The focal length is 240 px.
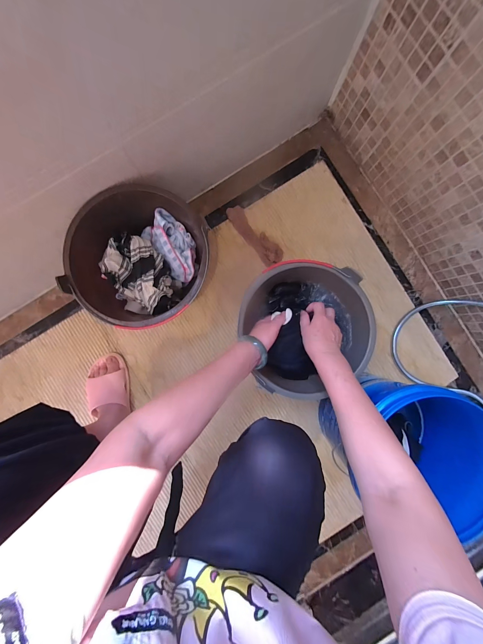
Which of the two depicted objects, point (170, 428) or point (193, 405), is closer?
point (170, 428)

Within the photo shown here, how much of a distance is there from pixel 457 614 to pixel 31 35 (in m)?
0.600

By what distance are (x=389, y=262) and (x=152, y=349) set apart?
25.93 inches

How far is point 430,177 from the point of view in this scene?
501 millimetres

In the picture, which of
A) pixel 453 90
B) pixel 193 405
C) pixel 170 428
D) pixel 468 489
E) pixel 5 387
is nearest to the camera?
pixel 170 428

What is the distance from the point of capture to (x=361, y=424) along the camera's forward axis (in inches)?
13.51

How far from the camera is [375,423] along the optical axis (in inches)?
13.37

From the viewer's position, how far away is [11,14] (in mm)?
213

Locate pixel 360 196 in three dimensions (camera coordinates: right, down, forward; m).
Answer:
(0.314, -0.332, 0.639)

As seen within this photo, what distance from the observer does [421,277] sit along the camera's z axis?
64.8 cm

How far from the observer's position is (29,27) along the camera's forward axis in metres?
0.224

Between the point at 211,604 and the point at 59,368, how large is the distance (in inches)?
23.34

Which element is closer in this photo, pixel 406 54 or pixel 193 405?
pixel 193 405

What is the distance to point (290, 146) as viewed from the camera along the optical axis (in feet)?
2.047

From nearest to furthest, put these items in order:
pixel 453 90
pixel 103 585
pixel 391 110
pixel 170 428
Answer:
pixel 103 585, pixel 170 428, pixel 453 90, pixel 391 110

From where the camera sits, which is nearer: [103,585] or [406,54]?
[103,585]

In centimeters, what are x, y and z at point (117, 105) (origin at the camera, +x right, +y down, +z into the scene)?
(-16.8, -29.4, 32.9)

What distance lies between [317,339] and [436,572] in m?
0.298

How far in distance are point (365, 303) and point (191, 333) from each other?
403 millimetres

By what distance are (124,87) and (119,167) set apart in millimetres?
124

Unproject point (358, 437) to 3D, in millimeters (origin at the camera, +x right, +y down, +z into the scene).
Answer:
(162, 160, 336)

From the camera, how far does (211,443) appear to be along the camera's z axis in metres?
0.610

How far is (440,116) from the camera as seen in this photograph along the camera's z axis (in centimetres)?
42.6
